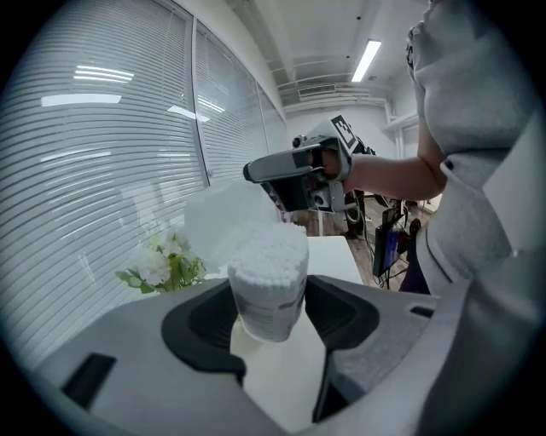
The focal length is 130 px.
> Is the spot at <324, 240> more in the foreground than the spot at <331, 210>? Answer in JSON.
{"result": false}
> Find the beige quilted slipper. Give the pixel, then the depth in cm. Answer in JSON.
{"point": null, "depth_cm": null}
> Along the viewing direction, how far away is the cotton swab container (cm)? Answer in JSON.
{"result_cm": 6.3}
